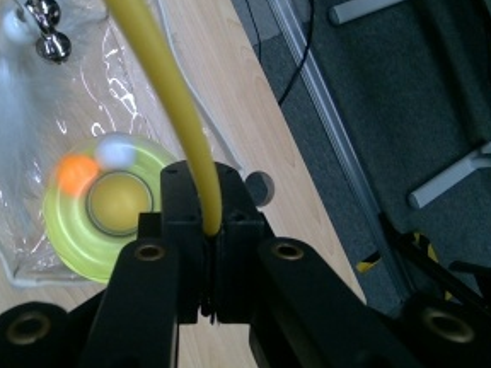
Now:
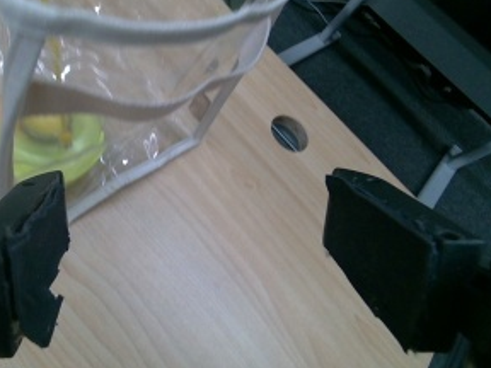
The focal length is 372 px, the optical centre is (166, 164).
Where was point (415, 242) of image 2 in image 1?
on the gripper
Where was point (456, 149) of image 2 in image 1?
[490, 147]
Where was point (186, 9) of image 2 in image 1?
[208, 50]
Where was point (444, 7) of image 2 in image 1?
out of view
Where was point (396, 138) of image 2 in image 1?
[432, 122]
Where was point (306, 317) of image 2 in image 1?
[212, 333]
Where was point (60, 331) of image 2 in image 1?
hidden
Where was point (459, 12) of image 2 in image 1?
out of view
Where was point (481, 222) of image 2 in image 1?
[475, 221]
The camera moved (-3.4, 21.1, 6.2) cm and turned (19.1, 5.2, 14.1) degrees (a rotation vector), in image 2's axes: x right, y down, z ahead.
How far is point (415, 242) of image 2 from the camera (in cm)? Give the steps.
Same point in image 1: it moves with the camera, so can't triangulate
Depth by eye: about 6.7 cm
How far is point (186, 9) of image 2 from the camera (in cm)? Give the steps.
Same point in image 1: (208, 50)
Lens distortion: small
With the camera's turn undone = (208, 50) rotated by (-19.1, -5.2, -14.1) degrees = (160, 174)
Shift in y = 174 - 9 = 165 px
Pixels from centre = 174 - 164 = 10 px
Depth = (focal length * move down - pixels from centre * move ahead) / shift = (372 * 21.1 - 10 * 6.2) / 165 = (7849.2 - 62) / 165 = 7787.2 / 165 = 47.2 cm
